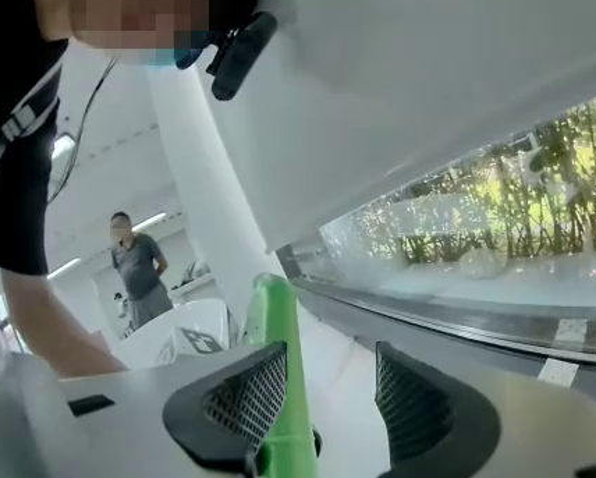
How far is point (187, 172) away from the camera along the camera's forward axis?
666mm

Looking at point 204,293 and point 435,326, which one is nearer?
point 435,326

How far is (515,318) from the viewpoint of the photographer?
197 millimetres

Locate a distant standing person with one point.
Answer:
(138, 265)

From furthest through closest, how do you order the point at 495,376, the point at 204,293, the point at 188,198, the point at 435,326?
the point at 204,293
the point at 188,198
the point at 435,326
the point at 495,376

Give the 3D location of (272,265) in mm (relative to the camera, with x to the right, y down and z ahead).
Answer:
(-87, 88, 703)

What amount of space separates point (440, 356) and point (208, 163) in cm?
80.0

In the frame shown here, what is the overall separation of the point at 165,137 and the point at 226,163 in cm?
25.5

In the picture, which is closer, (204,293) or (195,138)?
(195,138)

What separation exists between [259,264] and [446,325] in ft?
1.83

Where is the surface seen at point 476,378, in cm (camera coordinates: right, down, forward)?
(21.2, 17.4, 17.3)

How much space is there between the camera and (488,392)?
0.485 feet

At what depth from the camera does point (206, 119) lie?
687 mm

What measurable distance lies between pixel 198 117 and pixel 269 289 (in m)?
0.75

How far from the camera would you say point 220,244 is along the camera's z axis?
676 millimetres

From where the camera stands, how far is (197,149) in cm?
67.4

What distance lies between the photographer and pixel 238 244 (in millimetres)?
687

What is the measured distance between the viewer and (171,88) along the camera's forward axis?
2.179 ft
